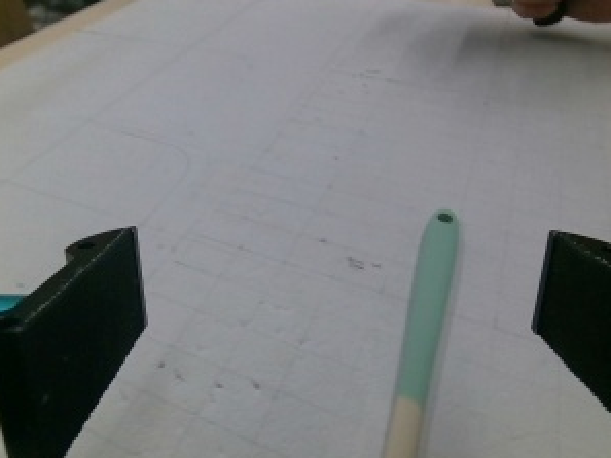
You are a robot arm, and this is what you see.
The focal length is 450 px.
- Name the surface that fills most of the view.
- A white tabletop with faint lines and marks
- Tell me the distance from the viewpoint to the point @ (424,309). Answer in metres.
- Close to 0.192 meters.
- Please estimate how far the point at (38,21) lies from the point @ (424,309). Answer in metres.
- approx 2.564 meters
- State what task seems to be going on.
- The open gripper seems to be positioned to pick up the long, slim object lying between its jaws, though this can't be confirmed from one photo.
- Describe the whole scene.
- Two black gripper jaws reach in from the left and right edges over a white surface with faint drawn lines and dark marks. A slim mint-green and cream stick with a hole near its rounded end lies between them, running off the bottom of the photo. A bit of something teal shows at the left edge, and part of what looks like a hand holding something dark is at the top right.
